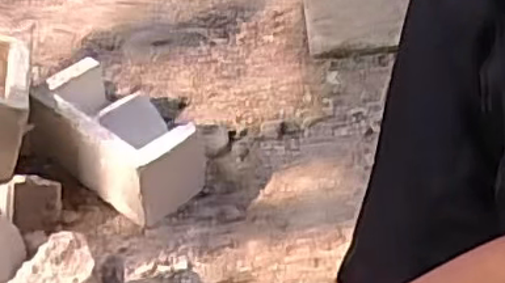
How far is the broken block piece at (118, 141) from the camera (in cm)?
95.7
